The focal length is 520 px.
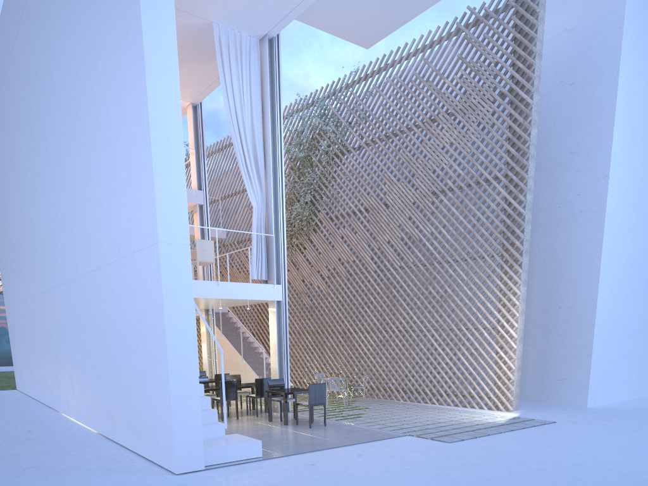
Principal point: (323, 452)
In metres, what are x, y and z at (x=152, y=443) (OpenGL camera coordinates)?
(-1.19, 0.06, -3.60)

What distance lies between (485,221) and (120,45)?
3906 mm

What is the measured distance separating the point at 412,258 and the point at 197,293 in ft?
9.10

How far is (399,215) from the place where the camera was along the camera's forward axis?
641 centimetres

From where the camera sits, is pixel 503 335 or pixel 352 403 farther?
pixel 352 403

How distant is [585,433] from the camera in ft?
14.7

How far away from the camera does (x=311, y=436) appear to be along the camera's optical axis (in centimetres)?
448

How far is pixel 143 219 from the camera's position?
3.13m

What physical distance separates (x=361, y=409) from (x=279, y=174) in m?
2.63

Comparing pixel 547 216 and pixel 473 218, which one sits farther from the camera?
pixel 547 216

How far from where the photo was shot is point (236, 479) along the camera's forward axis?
318 centimetres

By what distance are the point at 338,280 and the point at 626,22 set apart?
158 inches

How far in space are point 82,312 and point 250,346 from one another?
14.4 feet

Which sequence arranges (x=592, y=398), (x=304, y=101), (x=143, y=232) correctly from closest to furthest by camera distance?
(x=143, y=232) < (x=592, y=398) < (x=304, y=101)

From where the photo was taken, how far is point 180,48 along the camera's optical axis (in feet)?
17.4

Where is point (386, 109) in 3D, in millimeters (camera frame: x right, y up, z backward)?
(756, 4153, -6313)

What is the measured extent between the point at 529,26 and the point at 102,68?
4170mm

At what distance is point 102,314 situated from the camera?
13.6ft

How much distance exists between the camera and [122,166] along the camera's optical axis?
10.8 feet

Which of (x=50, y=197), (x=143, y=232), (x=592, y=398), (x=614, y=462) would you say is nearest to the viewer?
(x=143, y=232)

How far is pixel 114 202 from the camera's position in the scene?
3.53 m

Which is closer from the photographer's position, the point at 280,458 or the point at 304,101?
the point at 280,458

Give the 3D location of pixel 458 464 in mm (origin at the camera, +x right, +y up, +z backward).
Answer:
(901, -79, -3489)
